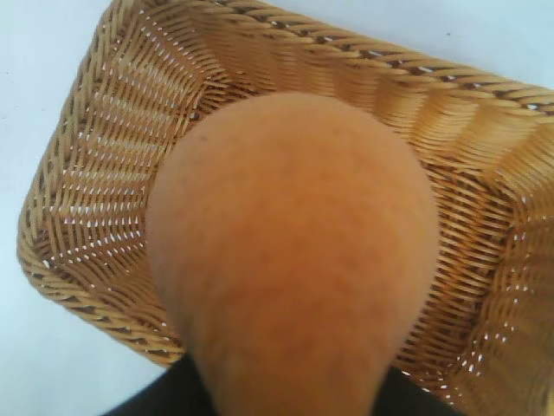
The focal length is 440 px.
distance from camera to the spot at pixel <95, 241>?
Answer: 28.2 centimetres
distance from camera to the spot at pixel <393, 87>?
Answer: 22.1 centimetres
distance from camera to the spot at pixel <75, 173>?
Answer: 26.1 centimetres
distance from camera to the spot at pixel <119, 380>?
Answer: 32.8 centimetres
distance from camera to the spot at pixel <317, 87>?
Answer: 25.7 centimetres
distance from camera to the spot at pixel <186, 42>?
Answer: 27.0 centimetres
